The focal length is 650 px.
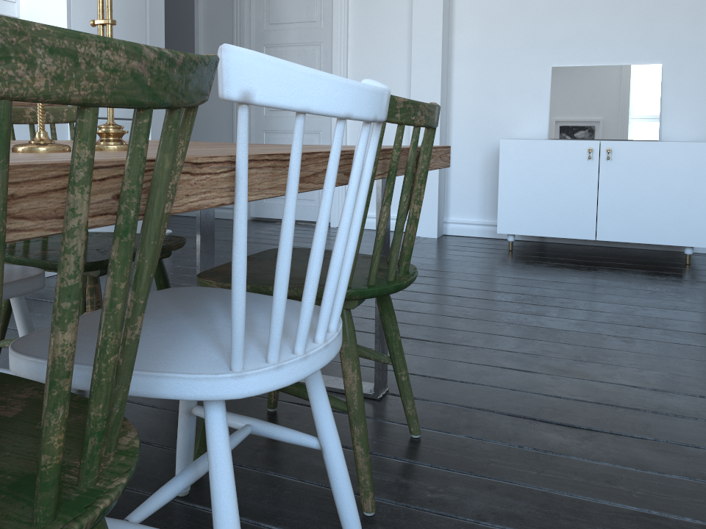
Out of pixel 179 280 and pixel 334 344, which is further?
pixel 179 280

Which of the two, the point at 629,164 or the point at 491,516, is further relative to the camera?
the point at 629,164

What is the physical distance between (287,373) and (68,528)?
0.39 m

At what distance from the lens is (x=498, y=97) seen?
15.0ft

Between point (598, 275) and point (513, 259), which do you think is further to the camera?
point (513, 259)

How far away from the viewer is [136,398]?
1864mm

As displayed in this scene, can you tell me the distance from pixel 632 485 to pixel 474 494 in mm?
353

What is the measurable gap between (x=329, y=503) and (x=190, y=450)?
30 cm

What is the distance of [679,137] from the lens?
13.8 ft

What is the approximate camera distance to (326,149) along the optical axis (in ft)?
3.78

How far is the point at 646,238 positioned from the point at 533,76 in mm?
1392

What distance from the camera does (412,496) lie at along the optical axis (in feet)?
4.62

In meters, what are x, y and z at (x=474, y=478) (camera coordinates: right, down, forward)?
(0.27, 0.46, 1.48)

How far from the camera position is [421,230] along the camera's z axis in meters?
4.78

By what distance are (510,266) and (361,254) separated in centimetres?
231

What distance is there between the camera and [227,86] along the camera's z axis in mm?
701

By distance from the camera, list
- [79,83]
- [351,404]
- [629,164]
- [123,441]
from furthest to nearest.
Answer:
[629,164] > [351,404] > [123,441] > [79,83]

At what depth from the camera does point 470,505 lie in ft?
4.52

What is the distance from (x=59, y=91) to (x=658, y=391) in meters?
1.97

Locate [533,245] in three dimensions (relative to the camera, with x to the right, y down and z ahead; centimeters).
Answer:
(125, -14, 452)

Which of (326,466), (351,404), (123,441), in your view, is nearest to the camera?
(123,441)

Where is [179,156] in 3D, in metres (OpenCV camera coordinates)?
(-0.17, -0.11, 0.63)

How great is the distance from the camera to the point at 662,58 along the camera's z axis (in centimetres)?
415
